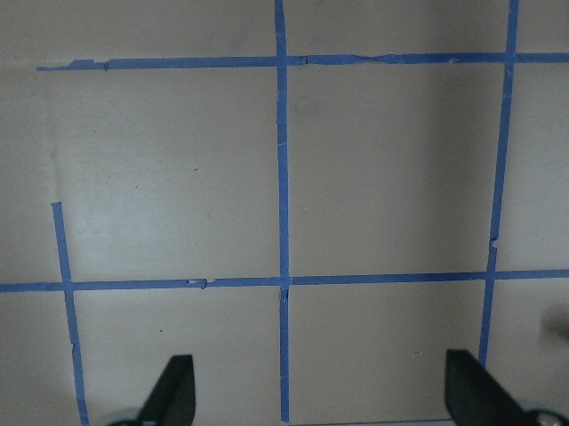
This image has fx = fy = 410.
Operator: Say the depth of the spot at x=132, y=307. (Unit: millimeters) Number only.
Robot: 481
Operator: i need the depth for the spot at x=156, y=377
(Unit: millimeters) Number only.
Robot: 503
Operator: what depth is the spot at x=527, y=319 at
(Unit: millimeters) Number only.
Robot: 503
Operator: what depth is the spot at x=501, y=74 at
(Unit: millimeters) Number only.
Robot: 433
